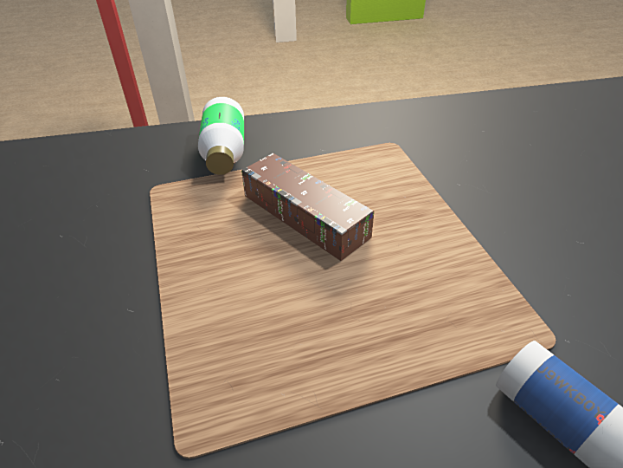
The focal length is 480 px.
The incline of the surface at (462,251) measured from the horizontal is 0°.
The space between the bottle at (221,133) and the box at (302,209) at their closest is 28 mm.
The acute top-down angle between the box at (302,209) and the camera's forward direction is 44°.
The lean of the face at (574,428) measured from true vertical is 30°.
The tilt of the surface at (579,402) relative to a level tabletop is 19°.
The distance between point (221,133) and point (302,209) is 150 mm.
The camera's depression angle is 43°.
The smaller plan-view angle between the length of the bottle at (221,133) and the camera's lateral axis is 84°.
